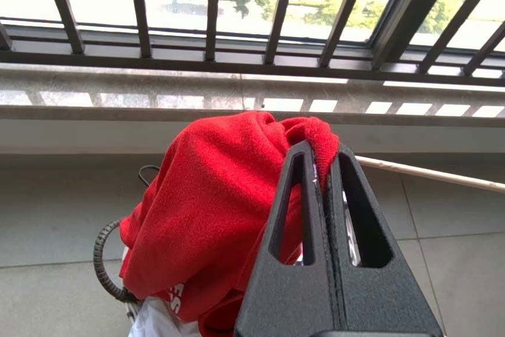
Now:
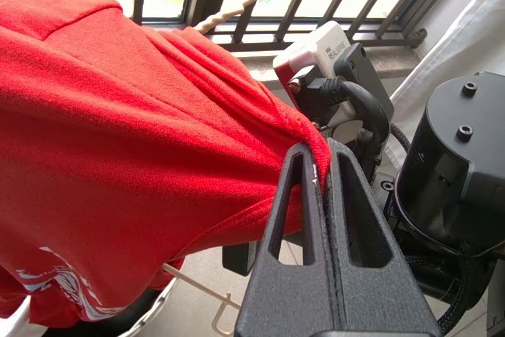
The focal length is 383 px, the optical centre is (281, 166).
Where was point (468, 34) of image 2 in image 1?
out of view
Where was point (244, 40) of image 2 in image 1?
[430, 71]
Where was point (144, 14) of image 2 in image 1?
[339, 36]
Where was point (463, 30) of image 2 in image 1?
out of view
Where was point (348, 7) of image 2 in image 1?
out of view
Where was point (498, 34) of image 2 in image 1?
out of view
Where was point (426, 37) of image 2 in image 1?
out of view
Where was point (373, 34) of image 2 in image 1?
out of view
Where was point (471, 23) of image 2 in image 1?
out of view
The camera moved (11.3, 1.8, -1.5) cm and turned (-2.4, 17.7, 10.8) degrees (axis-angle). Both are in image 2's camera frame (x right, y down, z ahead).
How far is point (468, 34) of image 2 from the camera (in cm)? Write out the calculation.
Match in image 1: out of view, so can't triangulate
Estimated depth: about 66.0 cm
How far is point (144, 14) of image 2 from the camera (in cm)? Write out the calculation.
Match in image 1: (339, 36)
Lens distortion: small
Without the rotation = (339, 36) rotated by (2.4, -17.7, -10.8) degrees = (193, 19)
Disparity in x = 193 - 144 = 49 px
Pixels from centre = 193 - 281 = -88 px
Depth = (focal length * move right - pixels from centre * move ahead) / disparity = (383 * 11.3 - (-88) * (-1.5)) / 49 = (4327.9 - 132) / 49 = 4195.9 / 49 = 85.6 cm
